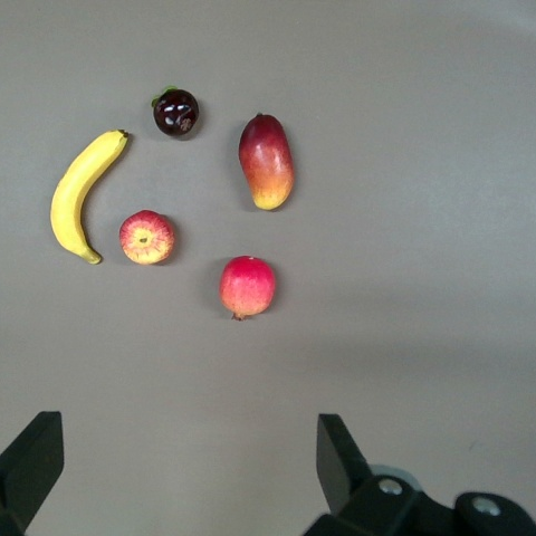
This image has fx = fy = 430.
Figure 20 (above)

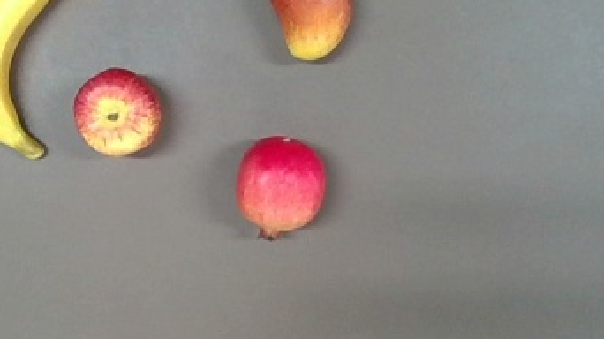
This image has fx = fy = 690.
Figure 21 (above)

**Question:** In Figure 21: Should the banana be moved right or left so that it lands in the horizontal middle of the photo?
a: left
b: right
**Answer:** b

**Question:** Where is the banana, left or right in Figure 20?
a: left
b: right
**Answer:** a

